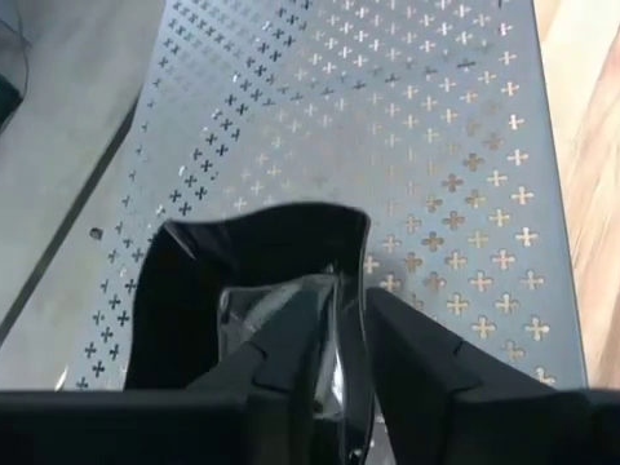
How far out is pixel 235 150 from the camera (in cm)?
21.0

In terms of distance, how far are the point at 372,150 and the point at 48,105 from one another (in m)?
2.419

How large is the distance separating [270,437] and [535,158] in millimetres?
149

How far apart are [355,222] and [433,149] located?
6.4 cm

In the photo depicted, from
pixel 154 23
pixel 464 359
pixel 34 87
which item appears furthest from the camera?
pixel 34 87

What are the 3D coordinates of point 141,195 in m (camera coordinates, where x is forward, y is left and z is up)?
(0.222, 0.090, 0.020)

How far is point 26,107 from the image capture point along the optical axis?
2.156 m

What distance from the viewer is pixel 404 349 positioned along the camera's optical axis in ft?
0.248

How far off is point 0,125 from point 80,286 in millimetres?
1230

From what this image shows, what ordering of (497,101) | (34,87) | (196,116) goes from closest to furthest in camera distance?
(497,101) < (196,116) < (34,87)

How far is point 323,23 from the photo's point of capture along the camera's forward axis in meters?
0.221

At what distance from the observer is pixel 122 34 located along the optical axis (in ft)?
6.864

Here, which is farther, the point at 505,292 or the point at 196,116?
the point at 196,116

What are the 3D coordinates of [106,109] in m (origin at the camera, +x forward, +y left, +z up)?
(1.898, 0.931, 0.564)

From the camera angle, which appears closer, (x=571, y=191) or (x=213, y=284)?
(x=213, y=284)

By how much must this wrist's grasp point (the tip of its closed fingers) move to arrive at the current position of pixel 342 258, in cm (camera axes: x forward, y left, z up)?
(1.8, -0.1, 1.2)

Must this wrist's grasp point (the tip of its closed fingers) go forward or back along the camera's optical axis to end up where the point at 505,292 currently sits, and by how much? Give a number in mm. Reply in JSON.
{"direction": "forward", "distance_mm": 31}

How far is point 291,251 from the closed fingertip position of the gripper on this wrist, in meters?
0.032

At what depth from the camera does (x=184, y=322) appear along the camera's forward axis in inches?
5.66

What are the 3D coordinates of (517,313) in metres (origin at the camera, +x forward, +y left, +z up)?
(0.137, -0.068, -0.027)

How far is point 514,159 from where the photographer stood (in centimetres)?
15.7

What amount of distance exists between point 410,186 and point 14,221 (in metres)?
2.145

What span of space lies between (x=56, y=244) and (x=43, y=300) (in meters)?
0.230

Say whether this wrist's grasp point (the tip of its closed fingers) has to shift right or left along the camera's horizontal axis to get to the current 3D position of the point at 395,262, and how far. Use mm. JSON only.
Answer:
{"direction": "right", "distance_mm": 24}

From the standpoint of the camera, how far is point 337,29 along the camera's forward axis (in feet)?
0.709

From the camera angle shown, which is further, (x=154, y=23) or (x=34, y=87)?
(x=34, y=87)

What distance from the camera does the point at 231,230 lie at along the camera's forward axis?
0.140 m
